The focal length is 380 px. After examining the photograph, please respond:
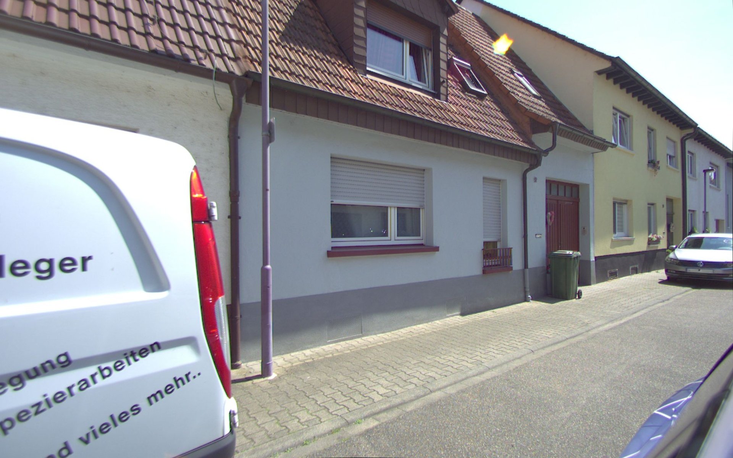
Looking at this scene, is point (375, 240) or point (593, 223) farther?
point (593, 223)

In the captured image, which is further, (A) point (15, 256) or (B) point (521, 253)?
(B) point (521, 253)

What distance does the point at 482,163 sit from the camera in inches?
297

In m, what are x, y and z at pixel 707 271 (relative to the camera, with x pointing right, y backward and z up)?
(9.69, -10.60, -1.26)

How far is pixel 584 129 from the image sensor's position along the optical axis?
899cm

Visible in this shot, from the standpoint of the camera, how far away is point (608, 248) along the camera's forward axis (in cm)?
1148

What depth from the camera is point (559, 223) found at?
398 inches

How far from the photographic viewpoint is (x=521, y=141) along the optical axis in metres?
7.99

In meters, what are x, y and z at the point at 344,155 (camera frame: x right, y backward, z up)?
(-0.25, -5.57, 0.98)

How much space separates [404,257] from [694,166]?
69.1 feet

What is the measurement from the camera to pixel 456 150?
7024 millimetres

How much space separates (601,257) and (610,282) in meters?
0.74

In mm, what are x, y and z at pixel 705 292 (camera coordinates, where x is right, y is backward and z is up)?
(8558, -9424, -1626)

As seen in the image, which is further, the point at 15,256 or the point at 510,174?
the point at 510,174

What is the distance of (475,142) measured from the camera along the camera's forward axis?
686cm

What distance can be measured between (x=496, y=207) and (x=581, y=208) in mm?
4613

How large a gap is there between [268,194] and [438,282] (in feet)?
12.0

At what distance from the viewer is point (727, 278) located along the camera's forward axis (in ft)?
33.9

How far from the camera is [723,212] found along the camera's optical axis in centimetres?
2236

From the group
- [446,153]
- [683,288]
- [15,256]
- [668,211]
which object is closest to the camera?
[15,256]

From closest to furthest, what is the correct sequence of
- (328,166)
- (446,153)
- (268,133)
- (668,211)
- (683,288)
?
(268,133)
(328,166)
(446,153)
(683,288)
(668,211)

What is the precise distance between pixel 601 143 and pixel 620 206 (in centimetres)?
439

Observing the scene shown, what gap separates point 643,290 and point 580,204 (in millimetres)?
2682
